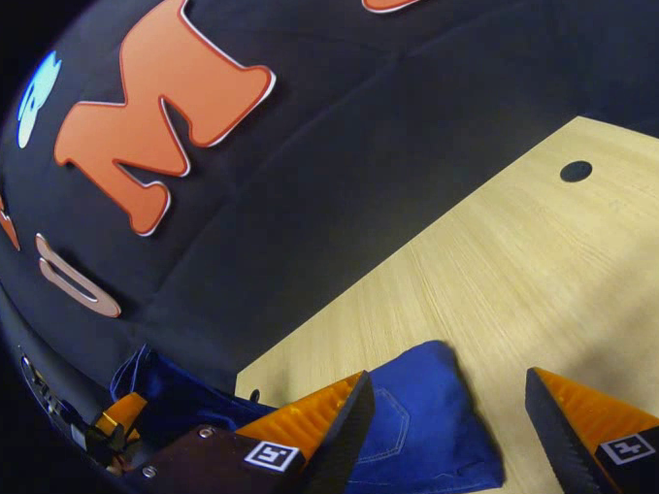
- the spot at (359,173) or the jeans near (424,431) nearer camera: the jeans near (424,431)
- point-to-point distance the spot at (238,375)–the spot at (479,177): 86.7 centimeters
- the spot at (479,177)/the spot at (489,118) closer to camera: the spot at (489,118)
